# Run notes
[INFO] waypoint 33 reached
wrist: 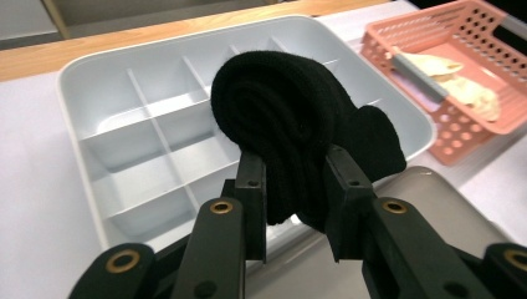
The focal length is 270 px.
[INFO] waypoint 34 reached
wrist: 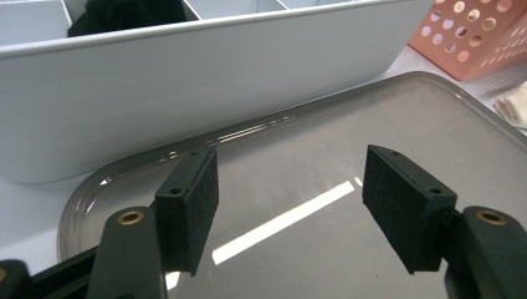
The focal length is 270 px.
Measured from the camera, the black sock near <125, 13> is 10.9 cm away.
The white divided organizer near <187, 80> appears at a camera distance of 12.6 cm.
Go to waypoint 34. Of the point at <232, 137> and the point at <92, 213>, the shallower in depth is the point at <92, 213>.
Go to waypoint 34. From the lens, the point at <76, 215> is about 12.8 cm away.
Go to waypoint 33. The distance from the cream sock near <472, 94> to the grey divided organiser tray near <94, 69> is 51.3 cm.
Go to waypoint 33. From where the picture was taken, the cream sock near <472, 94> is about 41.2 cm away.
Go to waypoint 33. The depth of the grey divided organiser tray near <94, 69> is 26.3 cm.
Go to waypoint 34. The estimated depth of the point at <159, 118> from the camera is 13.7 cm.
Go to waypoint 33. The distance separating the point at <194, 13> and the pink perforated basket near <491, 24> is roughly 141.6 cm.
